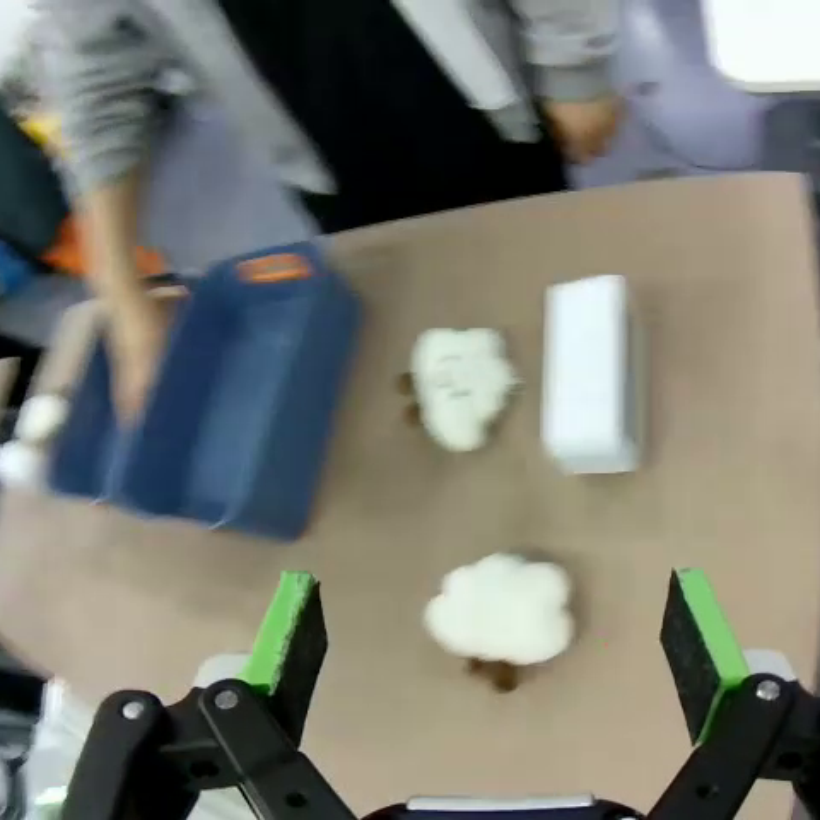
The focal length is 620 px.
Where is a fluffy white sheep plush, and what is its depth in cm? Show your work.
Location: (499, 607)
Endpoints: (493, 660), (508, 554)
Apparent span = sqrt((508 - 493)^2 + (660 - 554)^2) = 107 px
Physical span: about 7.4 cm
Distance = focal length * physical span / apparent span = 620 * 7.4 / 107 = 42.9 cm
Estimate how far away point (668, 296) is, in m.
0.474
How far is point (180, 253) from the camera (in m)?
2.529
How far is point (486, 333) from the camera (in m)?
0.499
